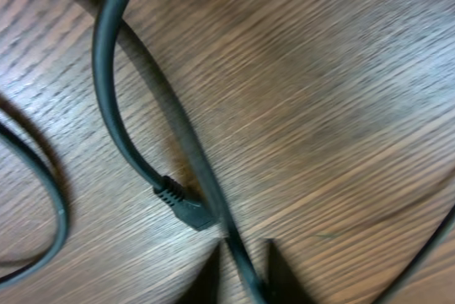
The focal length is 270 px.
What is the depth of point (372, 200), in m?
0.157
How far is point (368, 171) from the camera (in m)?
0.144
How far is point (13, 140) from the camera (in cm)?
11.2
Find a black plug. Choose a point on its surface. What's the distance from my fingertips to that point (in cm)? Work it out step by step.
Where the fingertips would meet: pixel (247, 251), depth ≈ 9.5 cm
Black plug: pixel (189, 209), depth ≈ 13.6 cm
Forward = object depth - fingertip depth = 13.6 - 9.5 = 4.1 cm
Right of the fingertips ≈ -2.9 cm
Down from the fingertips ≈ -0.6 cm
Total distance = √(forward² + right² + down²) = √(4.1² + (-2.9)² + (-0.6)²) = 5.1 cm
